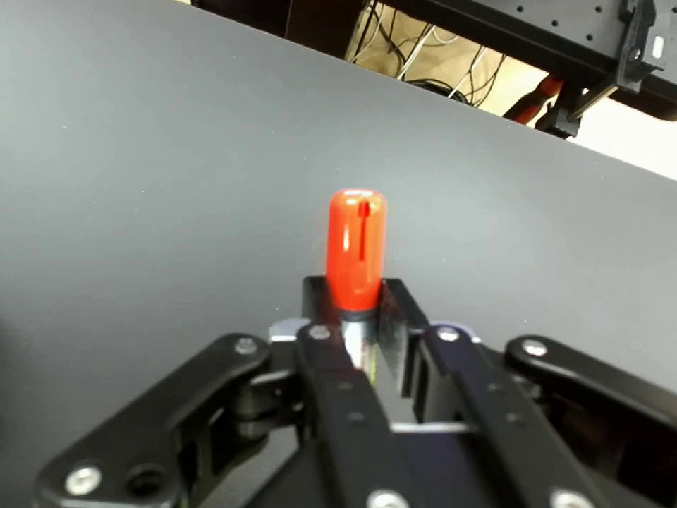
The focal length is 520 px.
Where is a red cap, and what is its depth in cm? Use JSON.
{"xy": [356, 231], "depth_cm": 15.6}
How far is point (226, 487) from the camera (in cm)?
32.0
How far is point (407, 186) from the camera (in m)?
0.377
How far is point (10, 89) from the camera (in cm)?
37.7
